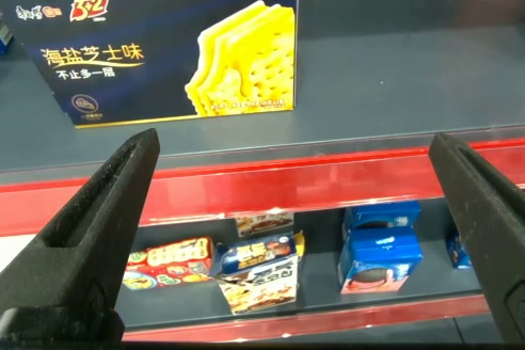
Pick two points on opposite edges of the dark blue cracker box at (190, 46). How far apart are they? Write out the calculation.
Actual size ≈ 15.7 cm
Endpoints: (24, 46), (295, 46)
Size in pixels = 295 − 24 = 271 px
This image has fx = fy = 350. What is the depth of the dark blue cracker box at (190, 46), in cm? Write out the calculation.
Distance from the camera = focal length × actual size / size in pixels = 350 × 15.7 / 271 = 20.3 cm
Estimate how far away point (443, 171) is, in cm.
11.7
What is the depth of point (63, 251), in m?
0.076
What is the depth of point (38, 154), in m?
0.232
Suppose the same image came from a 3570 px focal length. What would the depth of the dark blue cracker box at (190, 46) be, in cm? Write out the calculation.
Distance from the camera = focal length × actual size / size in pixels = 3570 × 15.7 / 271 = 206.8 cm
